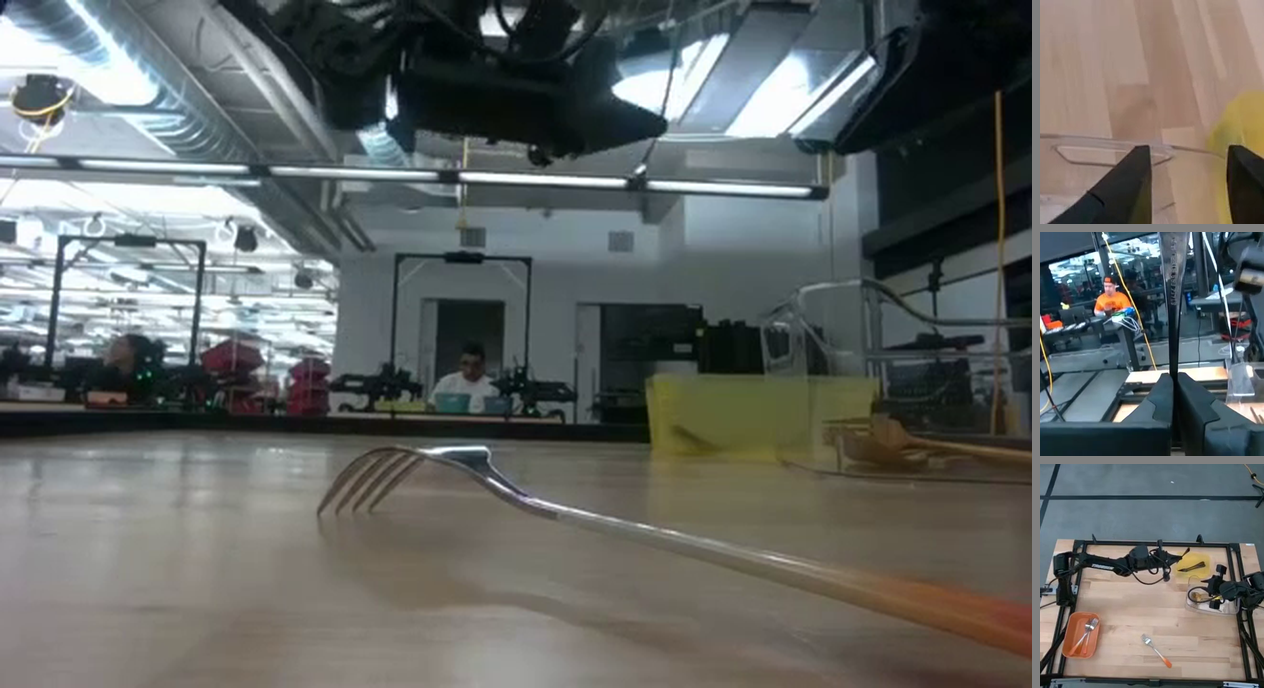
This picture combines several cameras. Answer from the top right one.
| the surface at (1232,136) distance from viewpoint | 313 millimetres |
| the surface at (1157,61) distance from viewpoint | 384 millimetres |
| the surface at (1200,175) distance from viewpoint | 345 millimetres |
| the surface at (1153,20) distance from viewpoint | 406 millimetres |
